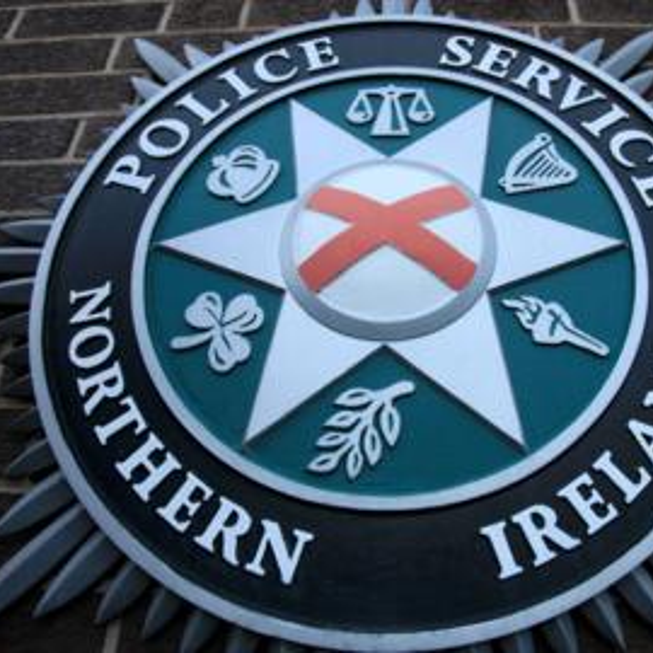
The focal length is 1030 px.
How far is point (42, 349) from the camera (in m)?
1.33
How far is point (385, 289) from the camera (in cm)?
133.7
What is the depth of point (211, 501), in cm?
122.4
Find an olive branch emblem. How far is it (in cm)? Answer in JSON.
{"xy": [361, 429], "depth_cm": 126.0}
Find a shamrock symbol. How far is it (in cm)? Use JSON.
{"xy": [221, 330], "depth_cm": 133.2}
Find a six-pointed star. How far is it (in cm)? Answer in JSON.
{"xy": [436, 351], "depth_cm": 130.1}
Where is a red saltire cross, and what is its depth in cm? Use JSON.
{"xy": [388, 233], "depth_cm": 138.2}
